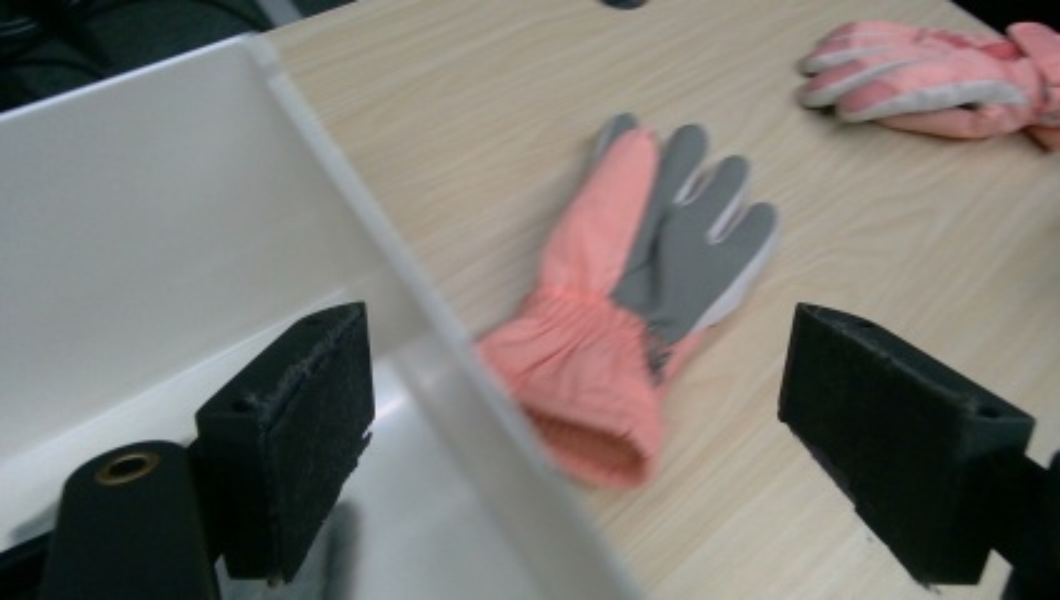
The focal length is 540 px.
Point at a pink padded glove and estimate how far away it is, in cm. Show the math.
Location: (656, 251)
Endpoints: (546, 249), (699, 339)
Span in the image = √((699 − 546)² + (339 − 249)²) = 178 px
Actual span ≈ 8.7 cm
Depth = focal length × actual span / span in the image = 540 × 8.7 / 178 = 26.4 cm
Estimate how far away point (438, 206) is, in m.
0.32
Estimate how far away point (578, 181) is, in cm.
33.7
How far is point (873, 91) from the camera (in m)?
0.34
